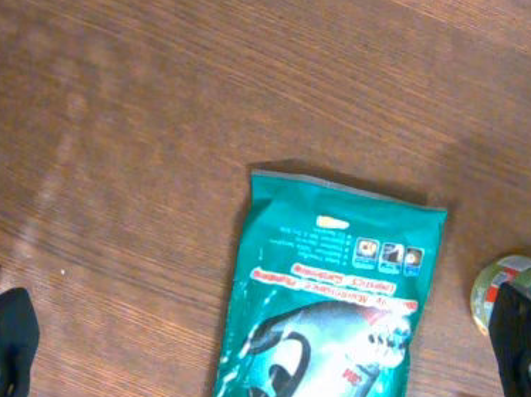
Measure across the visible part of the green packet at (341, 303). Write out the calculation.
Physical span ≈ 12.9 cm
Edge pixels: (234, 284), (419, 317)
Apparent span = sqrt((419 - 234)^2 + (317 - 284)^2) = 188 px
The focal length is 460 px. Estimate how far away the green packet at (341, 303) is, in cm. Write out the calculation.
Depth = focal length * physical span / apparent span = 460 * 12.9 / 188 = 31.6 cm
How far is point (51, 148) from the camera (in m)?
0.333
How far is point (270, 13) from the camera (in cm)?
35.0
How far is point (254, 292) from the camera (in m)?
0.317
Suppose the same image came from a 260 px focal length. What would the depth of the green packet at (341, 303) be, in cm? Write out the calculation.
Depth = focal length * physical span / apparent span = 260 * 12.9 / 188 = 17.8 cm
